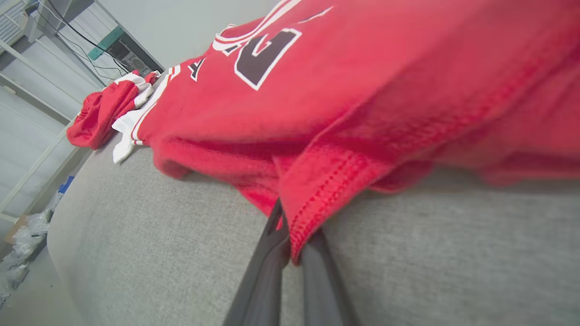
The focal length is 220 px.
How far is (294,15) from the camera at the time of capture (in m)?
0.158

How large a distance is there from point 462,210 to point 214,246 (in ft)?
0.356

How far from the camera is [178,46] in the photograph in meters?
0.889

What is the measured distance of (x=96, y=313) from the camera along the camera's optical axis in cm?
14.8

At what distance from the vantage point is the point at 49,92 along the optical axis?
1.782 metres

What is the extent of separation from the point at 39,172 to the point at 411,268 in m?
2.601

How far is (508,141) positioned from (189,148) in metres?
0.133

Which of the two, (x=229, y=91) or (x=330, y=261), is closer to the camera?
(x=330, y=261)

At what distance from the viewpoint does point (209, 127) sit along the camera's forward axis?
10.9 cm

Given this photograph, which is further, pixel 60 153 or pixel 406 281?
pixel 60 153

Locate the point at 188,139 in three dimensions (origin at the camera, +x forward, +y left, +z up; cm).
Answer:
(12.1, 5.5, 2.3)

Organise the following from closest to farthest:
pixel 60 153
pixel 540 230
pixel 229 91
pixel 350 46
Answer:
pixel 540 230
pixel 350 46
pixel 229 91
pixel 60 153

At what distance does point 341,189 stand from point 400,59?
0.140 ft

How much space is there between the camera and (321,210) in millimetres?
76

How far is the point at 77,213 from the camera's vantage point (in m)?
0.264

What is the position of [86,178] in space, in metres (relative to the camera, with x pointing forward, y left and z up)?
(0.313, 0.292, 0.004)

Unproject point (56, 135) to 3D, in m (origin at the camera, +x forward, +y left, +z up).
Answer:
(1.873, 2.039, 0.408)

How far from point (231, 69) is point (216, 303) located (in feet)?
0.463

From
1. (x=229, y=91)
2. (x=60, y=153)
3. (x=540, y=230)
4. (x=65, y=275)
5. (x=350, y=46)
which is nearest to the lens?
(x=540, y=230)

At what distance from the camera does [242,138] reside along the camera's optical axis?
3.89 inches

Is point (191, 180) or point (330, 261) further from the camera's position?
point (191, 180)

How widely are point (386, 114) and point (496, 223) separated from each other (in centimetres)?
4.5

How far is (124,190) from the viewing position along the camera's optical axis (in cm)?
21.3
